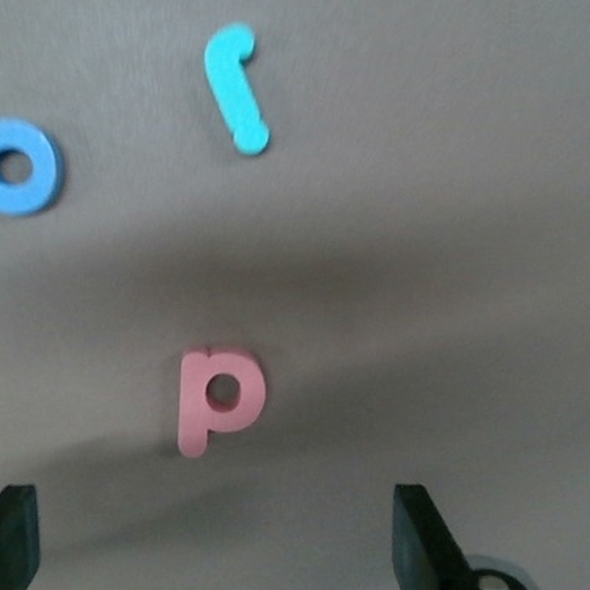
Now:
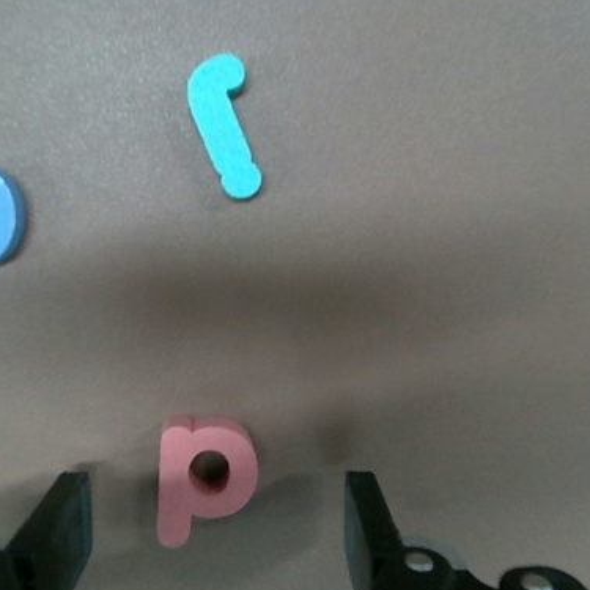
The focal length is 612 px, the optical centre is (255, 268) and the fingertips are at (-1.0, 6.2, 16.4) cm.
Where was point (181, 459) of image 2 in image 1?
[199, 380]
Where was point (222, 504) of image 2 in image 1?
[234, 420]
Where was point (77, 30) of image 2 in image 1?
[107, 4]
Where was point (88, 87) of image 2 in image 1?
[117, 55]
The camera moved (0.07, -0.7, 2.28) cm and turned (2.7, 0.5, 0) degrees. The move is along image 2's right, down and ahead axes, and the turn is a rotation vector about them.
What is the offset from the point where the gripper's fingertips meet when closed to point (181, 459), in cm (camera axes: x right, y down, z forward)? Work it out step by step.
In image 1: (199, 380)
Lens distortion: small
Without the rotation = (199, 380) rotated by (-2.7, -0.5, 0) degrees = (193, 410)
Shift in y = 410 − 459 = -49 px
Pixels from centre = 410 − 268 = 142 px
Depth = (focal length × move down − pixels from centre × move ahead) / shift = (612 × (-0.7) − 142 × 2.28) / (-49) = (-428.4 − 323.76) / (-49) = -752.16 / (-49) = 15.4 cm
Right of the camera = (x − centre x) × depth / focal length = (181 − 255) × 15.4 / 612 = -1.9 cm
Down from the camera = (y − centre y) × depth / focal length = (459 − 268) × 15.4 / 612 = 4.8 cm
From the fingertips = (right, down, depth) − fingertips = (-1.9, 4.8, 15.4) − (-1.0, 6.2, 16.4) = (-0.9, -1.4, -1.0) cm
If I closed now, would that point be between the fingertips? maybe
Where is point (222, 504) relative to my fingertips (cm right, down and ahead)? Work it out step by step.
In image 1: (234, 420)
Lens distortion: small
Without the rotation = (234, 420) rotated by (-2.7, -0.5, 0) degrees = (228, 451)
Shift in y = 451 − 504 = -53 px
Pixels from centre = 451 − 268 = 183 px
Depth = (focal length × move down − pixels from centre × move ahead) / shift = (612 × (-0.7) − 183 × 2.28) / (-53) = (-428.4 − 417.24) / (-53) = -845.64 / (-53) = 16.0 cm
Right of the camera = (x − centre x) × depth / focal length = (222 − 255) × 16.0 / 612 = -0.9 cm
Down from the camera = (y − centre y) × depth / focal length = (504 − 268) × 16.0 / 612 = 6.2 cm
From the fingertips = (right, down, depth) − fingertips = (-0.9, 6.2, 16.0) − (-1.0, 6.2, 16.4) = (0.1, 0.0, -0.4) cm
If I closed now, would that point be between the fingertips? yes
